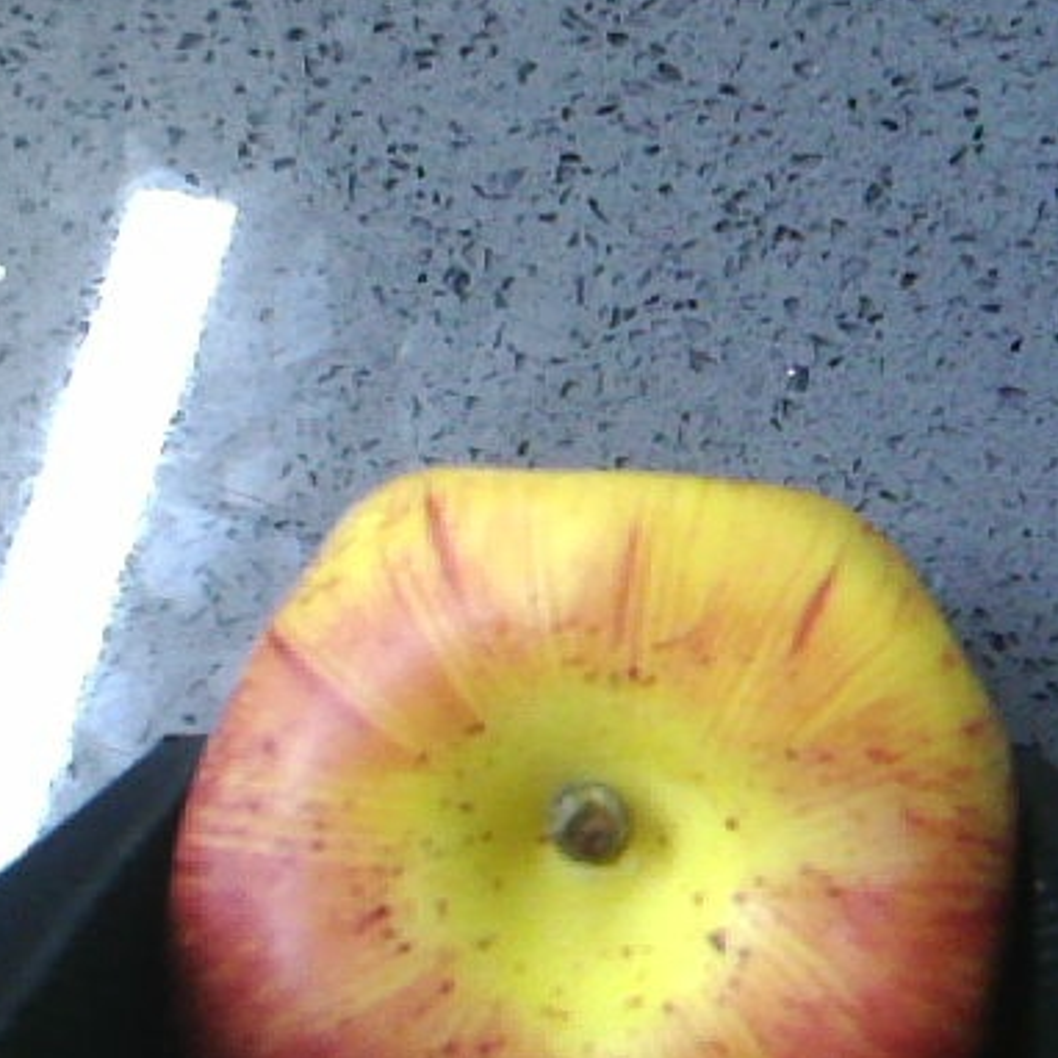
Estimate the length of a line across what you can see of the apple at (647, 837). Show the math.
True size ≈ 6.3 cm
Edge pixels: (181, 837), (1012, 837)
Apparent size = 1012 - 181 = 831 px
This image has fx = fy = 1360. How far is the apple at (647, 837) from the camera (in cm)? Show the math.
Distance = focal length · true size / apparent size = 1360 · 6.3 / 831 = 10.3 cm
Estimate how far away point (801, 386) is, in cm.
17.0
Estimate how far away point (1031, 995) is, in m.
0.097
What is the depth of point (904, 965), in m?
0.097
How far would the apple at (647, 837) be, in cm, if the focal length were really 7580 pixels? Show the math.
Distance = focal length · true size / apparent size = 7580 · 6.3 / 831 = 57.5 cm
